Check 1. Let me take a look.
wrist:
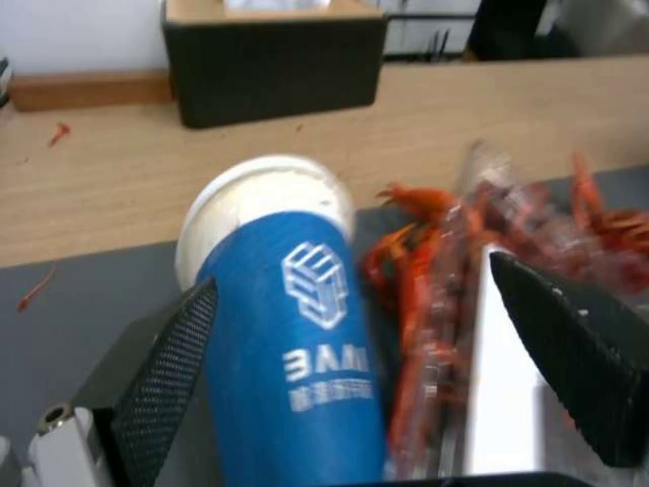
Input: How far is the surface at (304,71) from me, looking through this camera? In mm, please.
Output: approximately 328 mm
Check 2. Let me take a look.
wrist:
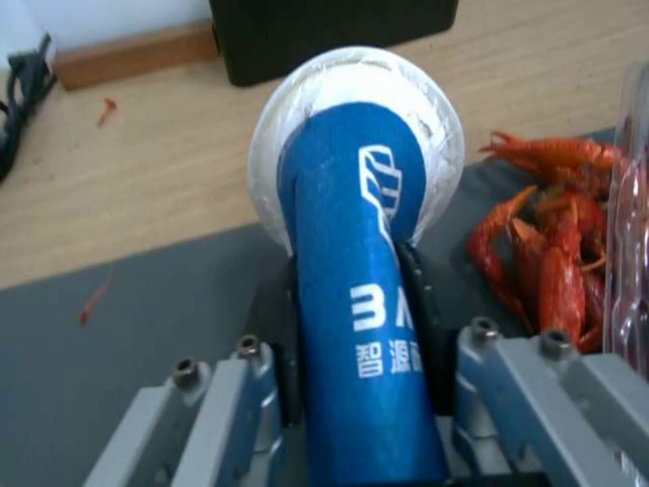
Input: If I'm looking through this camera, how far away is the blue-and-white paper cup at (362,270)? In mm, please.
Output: approximately 101 mm
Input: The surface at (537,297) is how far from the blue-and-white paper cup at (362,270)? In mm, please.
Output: approximately 93 mm
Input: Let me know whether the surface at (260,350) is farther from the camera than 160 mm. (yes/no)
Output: no
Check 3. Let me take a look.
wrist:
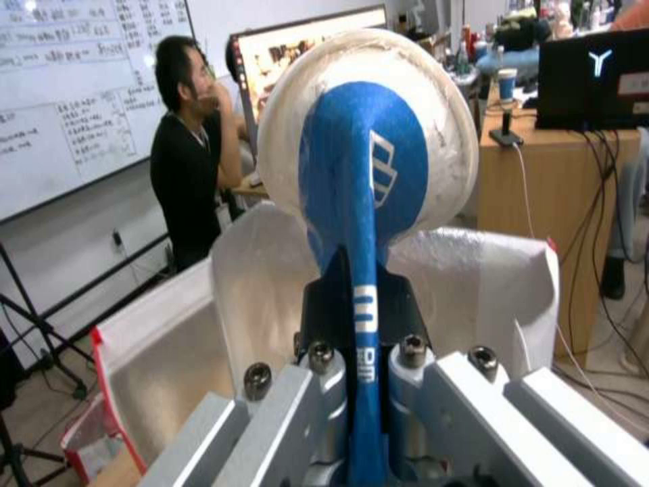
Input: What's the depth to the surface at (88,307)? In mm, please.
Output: approximately 2260 mm
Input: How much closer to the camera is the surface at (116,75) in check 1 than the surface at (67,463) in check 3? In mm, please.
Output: 1066 mm
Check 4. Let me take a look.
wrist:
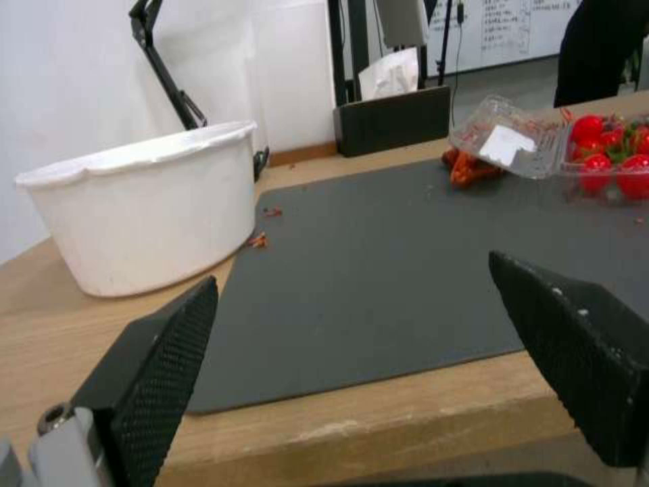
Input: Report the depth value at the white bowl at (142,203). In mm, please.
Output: approximately 261 mm
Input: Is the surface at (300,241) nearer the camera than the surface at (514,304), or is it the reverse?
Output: the surface at (514,304)
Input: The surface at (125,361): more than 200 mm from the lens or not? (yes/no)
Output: no
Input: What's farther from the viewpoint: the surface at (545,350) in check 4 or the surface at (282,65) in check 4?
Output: the surface at (282,65) in check 4
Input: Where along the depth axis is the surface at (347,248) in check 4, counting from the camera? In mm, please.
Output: approximately 298 mm
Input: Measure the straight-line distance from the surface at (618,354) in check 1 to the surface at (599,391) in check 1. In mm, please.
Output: approximately 9 mm
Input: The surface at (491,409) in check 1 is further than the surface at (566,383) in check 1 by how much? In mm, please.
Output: approximately 53 mm
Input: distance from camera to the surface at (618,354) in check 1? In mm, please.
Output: approximately 69 mm
